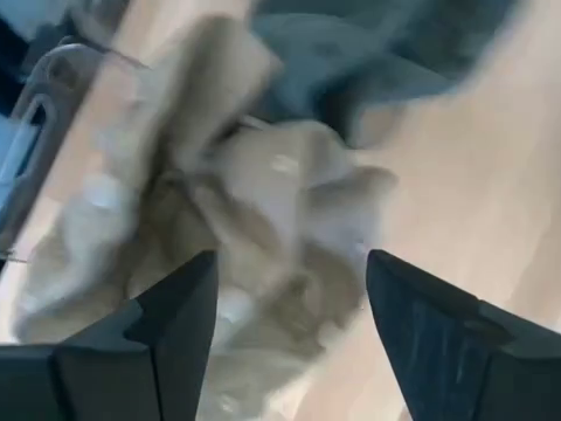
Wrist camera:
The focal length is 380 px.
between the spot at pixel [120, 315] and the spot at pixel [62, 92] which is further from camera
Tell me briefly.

The spot at pixel [62, 92] is more distant.

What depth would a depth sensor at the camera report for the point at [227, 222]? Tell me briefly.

21.3 cm or so.

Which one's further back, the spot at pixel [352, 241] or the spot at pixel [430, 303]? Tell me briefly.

The spot at pixel [352, 241] is farther.

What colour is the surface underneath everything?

Light tan or beige

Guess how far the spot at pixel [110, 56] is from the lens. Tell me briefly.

The camera is 36.9 cm from the spot at pixel [110, 56].

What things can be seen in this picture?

A crumpled tan cloth, a dark grey-green cloth, part of a grey plastic object with openings, and two dark gripper fingers are on or above a light wood-like surface.

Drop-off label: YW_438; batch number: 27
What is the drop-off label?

The drop-off label is YW_438.

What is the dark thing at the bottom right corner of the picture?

A gripper finger

